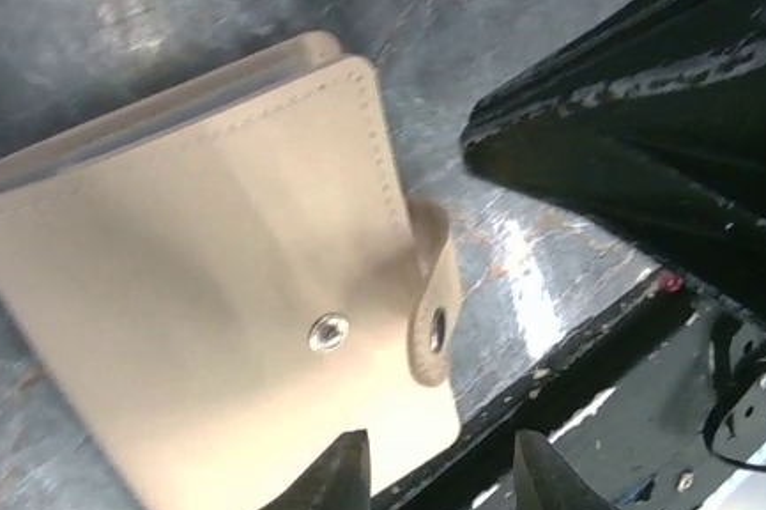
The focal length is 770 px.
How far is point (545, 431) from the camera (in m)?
0.267
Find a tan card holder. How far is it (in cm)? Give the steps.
Pixel: (216, 266)
Edges: (61, 387), (432, 206)
Size in pixels = √((432 - 61)² + (387 - 206)²) = 413 px
Real size ≈ 8.4 cm
Depth = focal length × real size / size in pixels = 770 × 8.4 / 413 = 15.7 cm
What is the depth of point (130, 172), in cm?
13.0
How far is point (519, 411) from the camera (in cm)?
25.8
